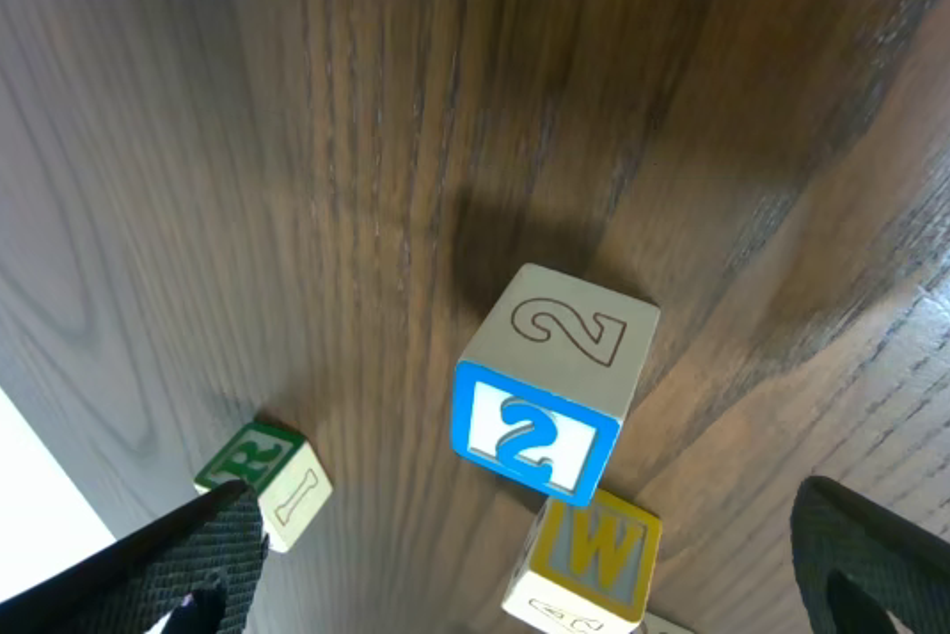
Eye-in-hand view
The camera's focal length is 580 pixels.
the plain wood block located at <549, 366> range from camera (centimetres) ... 9.6
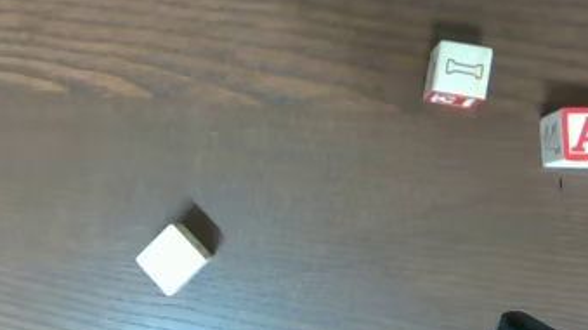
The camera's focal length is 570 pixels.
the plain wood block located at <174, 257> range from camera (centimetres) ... 32.8
